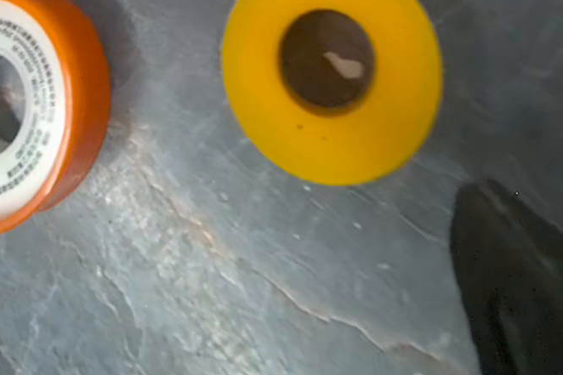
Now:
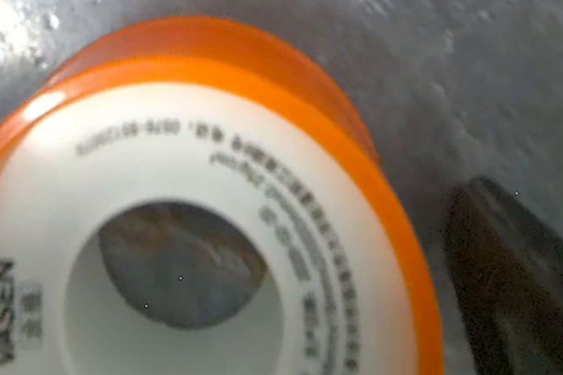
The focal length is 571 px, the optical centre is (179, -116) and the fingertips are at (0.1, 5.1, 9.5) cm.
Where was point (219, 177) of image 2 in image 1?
out of view
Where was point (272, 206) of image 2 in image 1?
[16, 44]
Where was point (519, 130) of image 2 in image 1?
[160, 7]
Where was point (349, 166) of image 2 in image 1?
[39, 17]
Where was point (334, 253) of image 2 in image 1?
[41, 58]
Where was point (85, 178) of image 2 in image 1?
out of view
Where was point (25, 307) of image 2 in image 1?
out of view
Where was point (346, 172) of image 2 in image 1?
[38, 20]
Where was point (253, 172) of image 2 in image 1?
[8, 32]
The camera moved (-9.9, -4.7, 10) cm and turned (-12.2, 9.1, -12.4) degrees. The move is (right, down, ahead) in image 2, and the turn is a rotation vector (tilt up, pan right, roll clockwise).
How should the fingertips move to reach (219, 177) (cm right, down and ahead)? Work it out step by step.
Same point in image 1: out of view, so can't triangulate
Depth ≈ 7.9 cm
Right of the camera ≈ 0.6 cm
Down from the camera ≈ 3.8 cm
Offset = (right, down, depth) - fingertips = (0.6, 3.8, 7.9) - (0.1, 5.1, 9.5) = (0.5, -1.3, -1.6) cm
Would closing now pinch that exact spot? no
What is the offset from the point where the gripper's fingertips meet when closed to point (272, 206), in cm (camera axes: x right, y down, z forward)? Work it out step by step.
Same point in image 1: (16, 44)
Lens distortion: small
With the camera's turn undone = (16, 44) rotated by (12.2, -9.1, 12.4) degrees = (-100, -124)
Parallax in x = -100 - 272 = -372 px
Pixels from centre = -100 - 179 = -279 px
Depth = (focal length × move right - pixels from centre × move ahead) / parallax = (571 × (-9.9) - (-279) × 10) / (-372) = (-5652.9 - (-2790)) / (-372) = -2862.9 / (-372) = 7.7 cm
Right of the camera ≈ 1.3 cm
Down from the camera ≈ 4.0 cm
Offset = (right, down, depth) - fingertips = (1.3, 4.0, 7.7) - (0.1, 5.1, 9.5) = (1.2, -1.1, -1.8) cm
Would closing now pinch that exact spot? maybe
